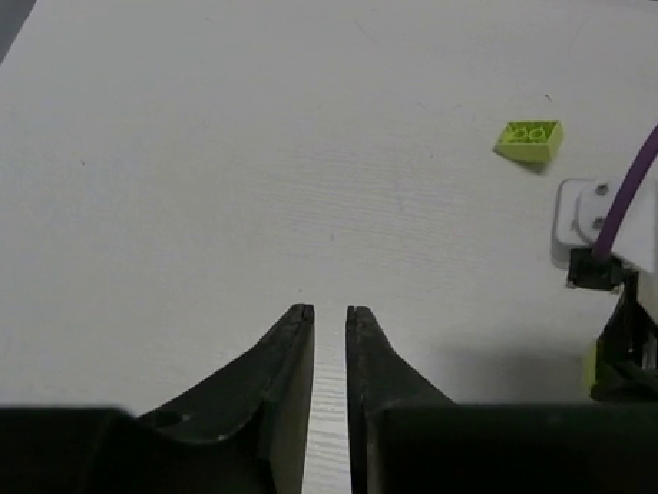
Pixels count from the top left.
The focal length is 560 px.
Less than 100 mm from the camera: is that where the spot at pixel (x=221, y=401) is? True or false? True.
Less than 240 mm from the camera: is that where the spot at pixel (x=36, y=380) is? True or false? False.
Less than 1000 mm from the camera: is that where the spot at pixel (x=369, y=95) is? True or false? True.
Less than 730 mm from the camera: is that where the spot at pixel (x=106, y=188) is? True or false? True.
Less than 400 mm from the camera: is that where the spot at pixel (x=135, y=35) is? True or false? False.
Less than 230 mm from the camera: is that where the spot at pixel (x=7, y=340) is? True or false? False.
